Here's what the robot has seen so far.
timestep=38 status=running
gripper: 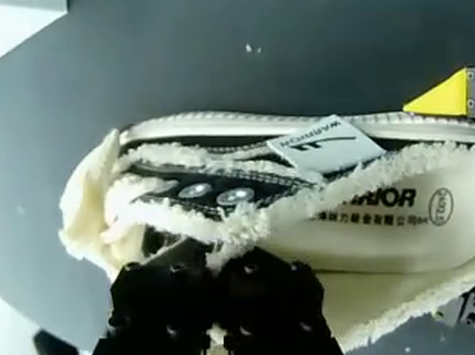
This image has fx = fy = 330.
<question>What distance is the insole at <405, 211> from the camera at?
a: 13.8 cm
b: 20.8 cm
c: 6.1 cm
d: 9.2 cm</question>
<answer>a</answer>
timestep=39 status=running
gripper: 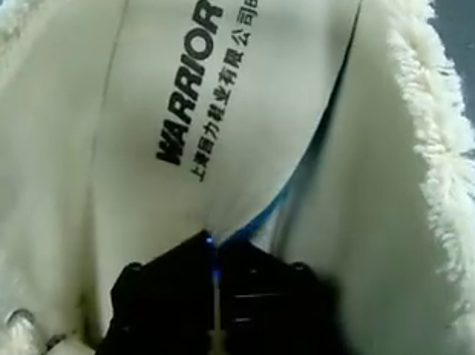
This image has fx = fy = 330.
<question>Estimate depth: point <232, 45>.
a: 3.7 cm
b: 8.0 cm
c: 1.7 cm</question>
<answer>b</answer>
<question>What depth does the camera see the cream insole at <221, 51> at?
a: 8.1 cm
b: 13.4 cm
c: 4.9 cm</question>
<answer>a</answer>
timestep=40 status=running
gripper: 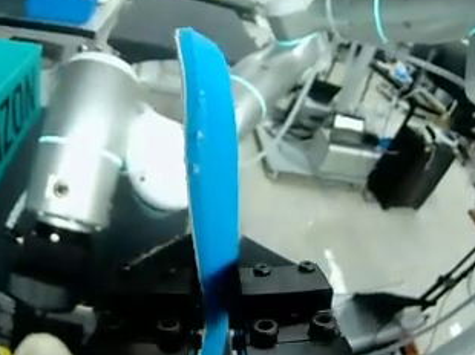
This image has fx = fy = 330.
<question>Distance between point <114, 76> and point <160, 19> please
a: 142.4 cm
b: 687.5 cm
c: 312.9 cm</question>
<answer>a</answer>
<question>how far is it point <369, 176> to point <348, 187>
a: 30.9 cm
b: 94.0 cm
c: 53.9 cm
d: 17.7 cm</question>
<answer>d</answer>
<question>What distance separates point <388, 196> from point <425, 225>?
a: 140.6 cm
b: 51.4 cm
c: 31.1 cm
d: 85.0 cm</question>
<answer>b</answer>
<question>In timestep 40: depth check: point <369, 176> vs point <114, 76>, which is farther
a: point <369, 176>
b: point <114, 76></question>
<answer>a</answer>
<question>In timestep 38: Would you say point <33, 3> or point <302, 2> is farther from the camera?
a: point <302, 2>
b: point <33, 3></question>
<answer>b</answer>
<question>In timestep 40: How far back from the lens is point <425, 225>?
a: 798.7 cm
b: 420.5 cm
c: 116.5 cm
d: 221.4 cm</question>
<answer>d</answer>
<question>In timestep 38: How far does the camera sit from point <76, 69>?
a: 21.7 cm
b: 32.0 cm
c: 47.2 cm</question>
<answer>a</answer>
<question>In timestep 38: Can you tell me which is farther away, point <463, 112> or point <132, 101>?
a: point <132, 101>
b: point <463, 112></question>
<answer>a</answer>
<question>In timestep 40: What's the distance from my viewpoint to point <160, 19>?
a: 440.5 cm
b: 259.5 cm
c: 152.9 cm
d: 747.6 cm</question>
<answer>c</answer>
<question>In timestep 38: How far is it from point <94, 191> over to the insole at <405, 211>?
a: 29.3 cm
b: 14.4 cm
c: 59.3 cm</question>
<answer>b</answer>
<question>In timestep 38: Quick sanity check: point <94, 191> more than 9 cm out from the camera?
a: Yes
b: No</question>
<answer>a</answer>
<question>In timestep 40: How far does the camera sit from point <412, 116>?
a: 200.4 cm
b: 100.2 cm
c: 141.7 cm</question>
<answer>a</answer>
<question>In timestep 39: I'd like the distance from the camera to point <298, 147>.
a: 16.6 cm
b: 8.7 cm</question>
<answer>b</answer>
